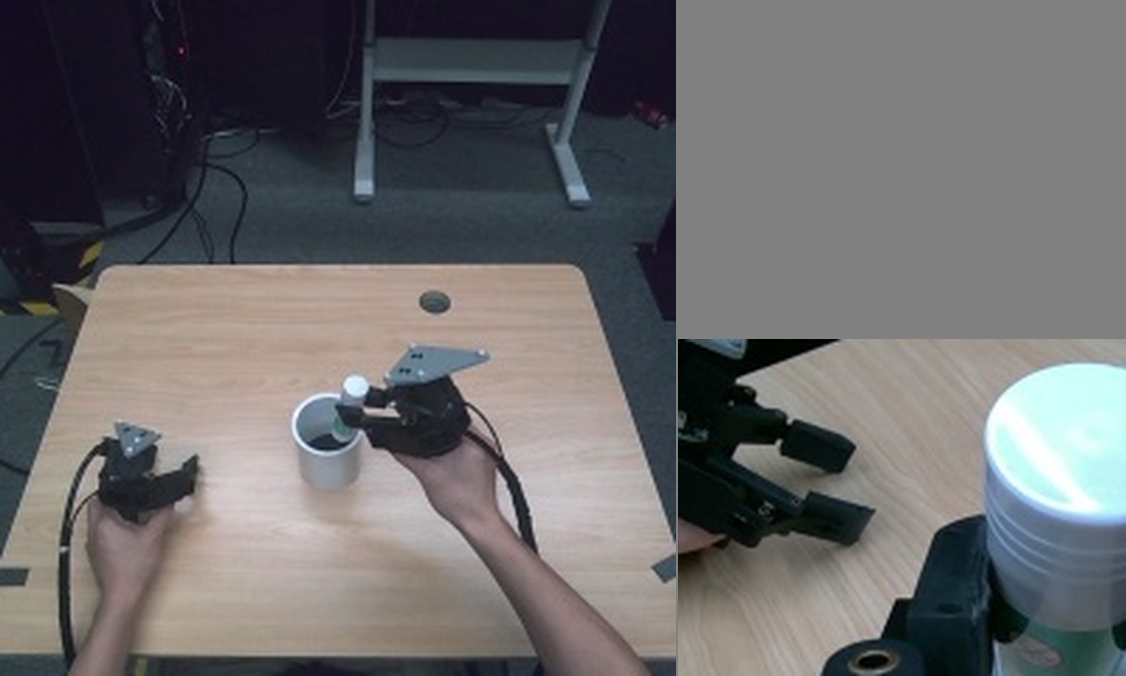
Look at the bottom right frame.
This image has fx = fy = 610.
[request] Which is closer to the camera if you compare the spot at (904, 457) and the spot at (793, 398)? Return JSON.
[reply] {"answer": "spot at (904, 457)"}
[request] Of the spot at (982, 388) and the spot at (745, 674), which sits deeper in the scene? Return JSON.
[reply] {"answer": "spot at (982, 388)"}
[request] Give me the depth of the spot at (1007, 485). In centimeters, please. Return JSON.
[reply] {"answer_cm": 7.0}
